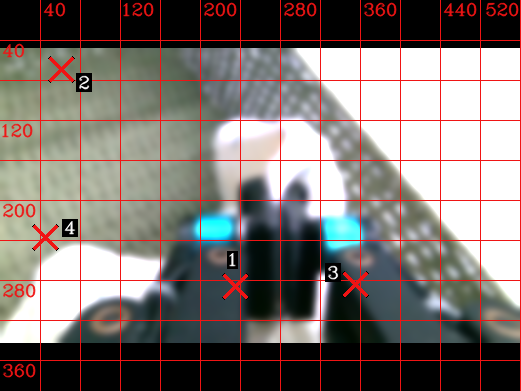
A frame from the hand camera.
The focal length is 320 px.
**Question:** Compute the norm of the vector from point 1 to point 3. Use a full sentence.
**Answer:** From point 1 to point 3 it is 2.4 centimeters.

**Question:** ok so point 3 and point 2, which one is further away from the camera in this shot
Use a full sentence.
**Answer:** Of point 3 and point 2, the one with the larger depth is point 2.

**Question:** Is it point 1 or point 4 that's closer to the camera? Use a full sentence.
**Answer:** Point 1 and point 4 differ in depth, and the closer of them is point 1.

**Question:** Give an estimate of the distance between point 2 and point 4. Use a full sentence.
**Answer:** The real-world distance between point 2 and point 4 is approximately 15.9 centimeters.

